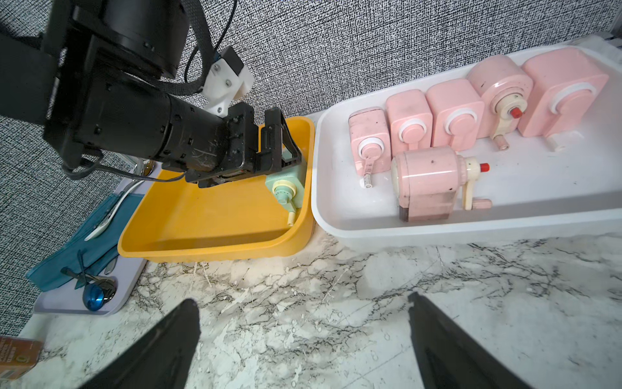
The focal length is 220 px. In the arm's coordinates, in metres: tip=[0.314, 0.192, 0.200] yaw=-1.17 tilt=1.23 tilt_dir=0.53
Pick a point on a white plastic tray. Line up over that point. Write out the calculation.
White plastic tray: at (554, 193)
Spot straight below the gripper: (368, 364)
Offset right in the picture ≈ 0.244 m
Offset up in the picture ≈ 0.143 m
Picture right, in the arm's axes = (cos(yaw), sin(yaw)) = (cos(-1.17), sin(-1.17)) = (0.390, -0.921)
Picture up, in the arm's axes = (-sin(yaw), cos(yaw)) = (0.921, 0.390)
Move = offset right · picture right + offset up · picture up = 0.244 · (0.390, -0.921) + 0.143 · (0.921, 0.390) = (0.227, -0.169) m
New position = tip + move = (0.314, 0.192) + (0.227, -0.169) = (0.541, 0.023) m
Distance to move = √(0.227² + (-0.169)²) = 0.283 m
Lined up to begin with (within 0.02 m)? 0.283 ≥ 0.02, so no
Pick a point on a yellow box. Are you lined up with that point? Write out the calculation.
Yellow box: at (189, 223)
Spot straight below the gripper: (368, 364)
Offset right in the picture ≈ -0.333 m
Offset up in the picture ≈ 0.235 m
Picture right, in the arm's axes = (cos(yaw), sin(yaw)) = (cos(-1.17), sin(-1.17)) = (0.390, -0.921)
Picture up, in the arm's axes = (-sin(yaw), cos(yaw)) = (0.921, 0.390)
Move = offset right · picture right + offset up · picture up = -0.333 · (0.390, -0.921) + 0.235 · (0.921, 0.390) = (0.087, 0.398) m
New position = tip + move = (0.314, 0.192) + (0.087, 0.398) = (0.401, 0.590) m
Distance to move = √(0.087² + 0.398²) = 0.407 m
Lined up (within 0.02 m)? 0.407 ≥ 0.02, so no
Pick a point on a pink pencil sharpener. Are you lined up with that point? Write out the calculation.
Pink pencil sharpener: at (456, 104)
Spot straight below the gripper: (368, 364)
Offset right in the picture ≈ 0.172 m
Offset up in the picture ≈ 0.238 m
Picture right, in the arm's axes = (cos(yaw), sin(yaw)) = (cos(-1.17), sin(-1.17)) = (0.390, -0.921)
Picture up, in the arm's axes = (-sin(yaw), cos(yaw)) = (0.921, 0.390)
Move = offset right · picture right + offset up · picture up = 0.172 · (0.390, -0.921) + 0.238 · (0.921, 0.390) = (0.286, -0.066) m
New position = tip + move = (0.314, 0.192) + (0.286, -0.066) = (0.600, 0.126) m
Distance to move = √(0.286² + (-0.066)²) = 0.294 m
Lined up (within 0.02 m)? 0.294 ≥ 0.02, so no
